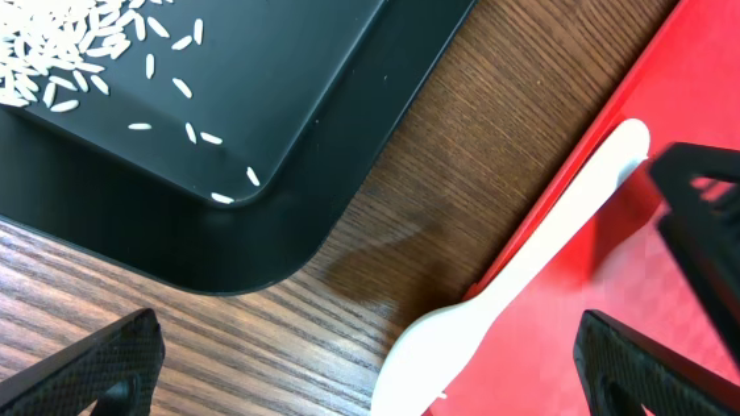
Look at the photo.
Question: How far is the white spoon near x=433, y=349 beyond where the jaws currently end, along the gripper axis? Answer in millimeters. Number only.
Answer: 37

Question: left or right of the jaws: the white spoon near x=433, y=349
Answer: right

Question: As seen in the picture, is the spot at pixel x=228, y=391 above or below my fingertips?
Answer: below

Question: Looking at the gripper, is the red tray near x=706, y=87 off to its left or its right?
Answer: right

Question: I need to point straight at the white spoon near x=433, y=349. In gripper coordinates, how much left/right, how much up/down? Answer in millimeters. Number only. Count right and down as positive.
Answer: (22, 46)

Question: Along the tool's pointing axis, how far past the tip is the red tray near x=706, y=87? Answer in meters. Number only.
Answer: 0.119

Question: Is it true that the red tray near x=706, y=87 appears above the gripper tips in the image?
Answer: yes

